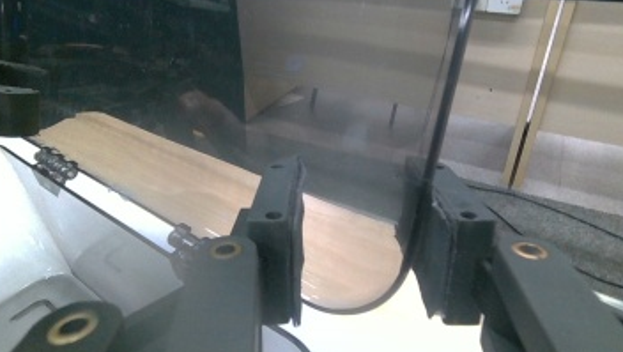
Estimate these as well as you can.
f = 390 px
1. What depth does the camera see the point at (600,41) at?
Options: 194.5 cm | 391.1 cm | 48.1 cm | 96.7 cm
96.7 cm
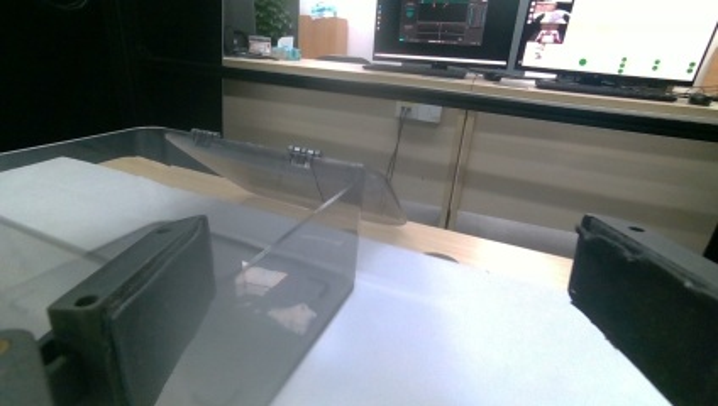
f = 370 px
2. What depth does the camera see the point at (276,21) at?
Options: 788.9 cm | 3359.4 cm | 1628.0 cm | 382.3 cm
382.3 cm
